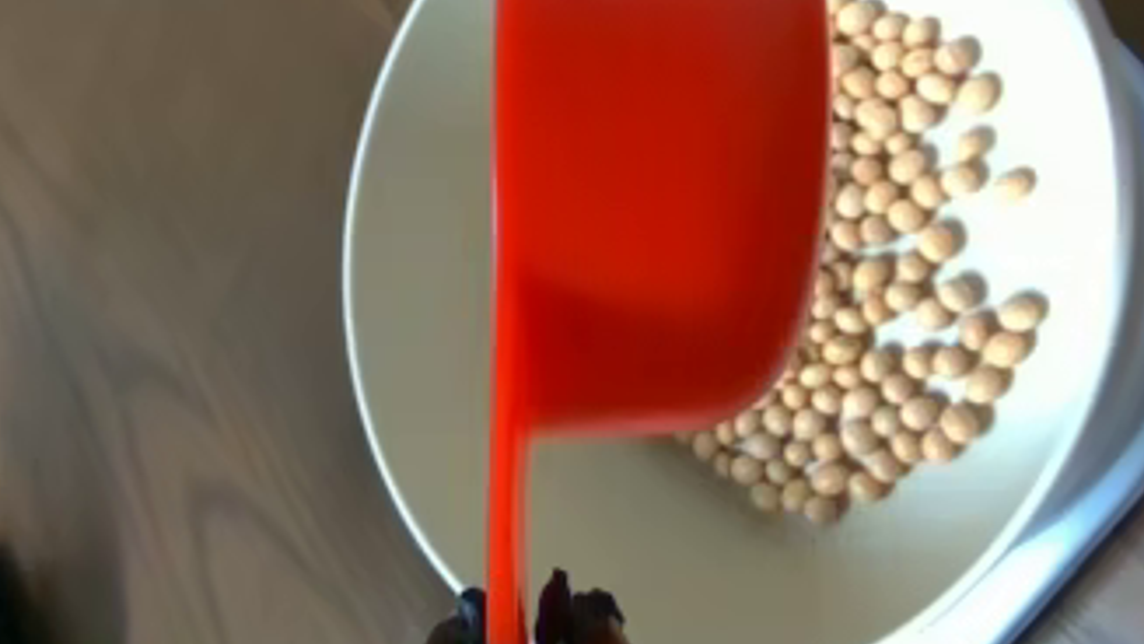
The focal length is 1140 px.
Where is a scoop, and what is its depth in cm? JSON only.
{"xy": [662, 29], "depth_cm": 9.3}
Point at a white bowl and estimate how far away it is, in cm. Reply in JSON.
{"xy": [757, 596], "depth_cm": 22.4}
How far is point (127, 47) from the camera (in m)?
0.562
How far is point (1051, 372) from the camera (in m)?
0.212
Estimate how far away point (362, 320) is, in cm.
26.1
